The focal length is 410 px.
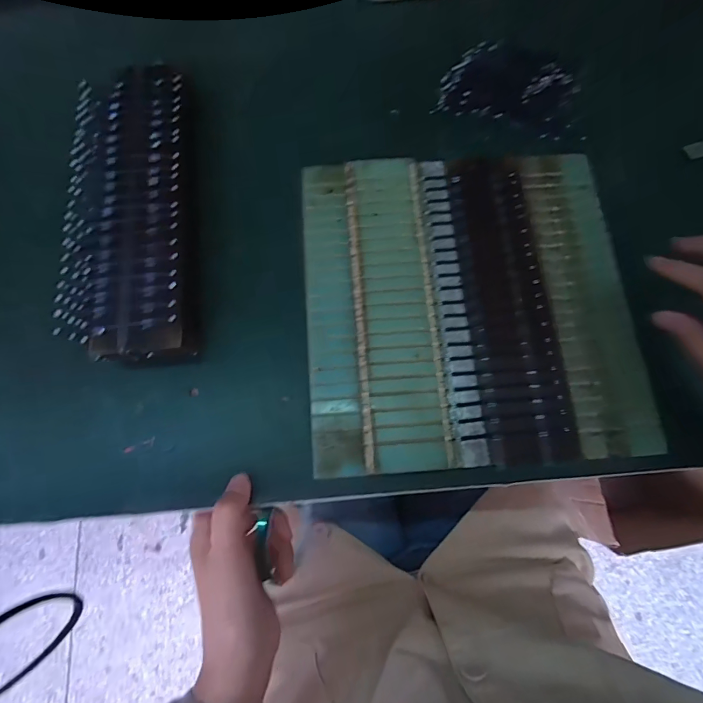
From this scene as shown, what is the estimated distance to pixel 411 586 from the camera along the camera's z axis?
0.36m

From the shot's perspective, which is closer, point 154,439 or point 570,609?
point 154,439

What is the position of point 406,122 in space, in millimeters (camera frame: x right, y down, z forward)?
(51, -215, 381)

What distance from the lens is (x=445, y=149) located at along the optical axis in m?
0.37

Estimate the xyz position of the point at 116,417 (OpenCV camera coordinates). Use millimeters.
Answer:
(-177, 50, 305)

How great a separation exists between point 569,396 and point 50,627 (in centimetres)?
119.6

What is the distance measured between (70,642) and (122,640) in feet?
0.36

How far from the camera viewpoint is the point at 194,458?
0.981ft

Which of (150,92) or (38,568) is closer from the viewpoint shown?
(150,92)

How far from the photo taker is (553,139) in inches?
14.84

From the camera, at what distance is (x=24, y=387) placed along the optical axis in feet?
1.01

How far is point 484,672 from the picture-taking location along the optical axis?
276 millimetres

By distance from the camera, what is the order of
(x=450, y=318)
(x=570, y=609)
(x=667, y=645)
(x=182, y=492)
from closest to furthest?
(x=182, y=492) < (x=450, y=318) < (x=570, y=609) < (x=667, y=645)

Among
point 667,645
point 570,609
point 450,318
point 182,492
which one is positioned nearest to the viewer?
point 182,492

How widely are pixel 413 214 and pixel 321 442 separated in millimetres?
206

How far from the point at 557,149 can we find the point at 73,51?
0.51 m

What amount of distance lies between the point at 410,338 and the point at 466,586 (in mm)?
248

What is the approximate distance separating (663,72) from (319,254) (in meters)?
0.51

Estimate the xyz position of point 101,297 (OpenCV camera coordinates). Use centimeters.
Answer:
(-18.3, -3.9, 29.8)

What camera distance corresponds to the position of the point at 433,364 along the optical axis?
310 millimetres

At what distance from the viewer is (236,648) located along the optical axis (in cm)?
24.7

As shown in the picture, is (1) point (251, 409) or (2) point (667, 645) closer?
(1) point (251, 409)

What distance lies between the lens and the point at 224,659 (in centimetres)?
24.6
